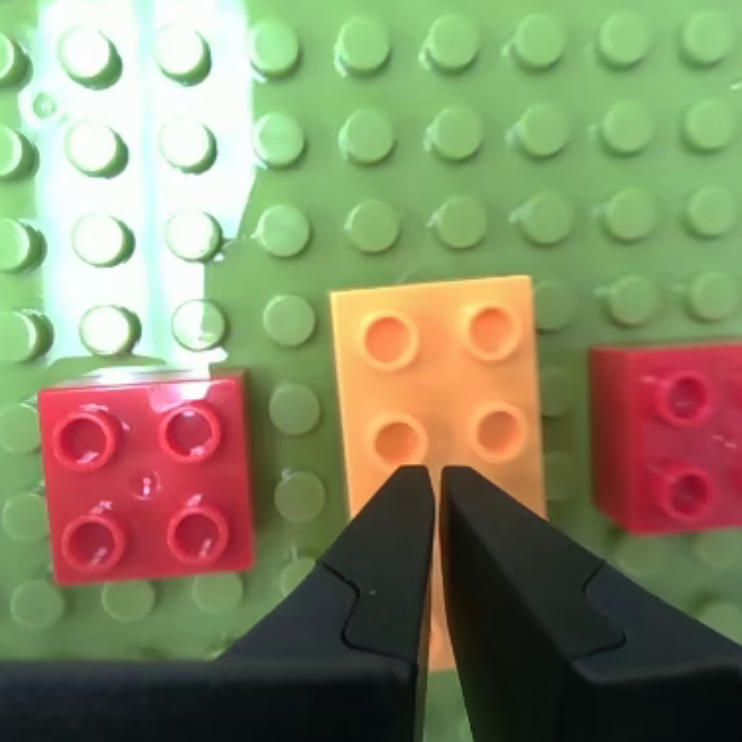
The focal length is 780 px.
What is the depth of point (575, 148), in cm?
14.6
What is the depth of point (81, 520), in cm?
12.2
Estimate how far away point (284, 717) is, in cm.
3.5
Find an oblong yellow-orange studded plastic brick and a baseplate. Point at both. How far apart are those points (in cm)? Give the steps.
Oblong yellow-orange studded plastic brick: at (432, 359), depth ≈ 12.4 cm
Baseplate: at (60, 132), depth ≈ 13.8 cm
Offset across the image ≈ 7.7 cm
Depth offset = 13.8 - 12.4 = 1.4 cm
Distance = √(offset across the image² + depth offset²) = √(7.7² + 1.4²) = 7.8 cm
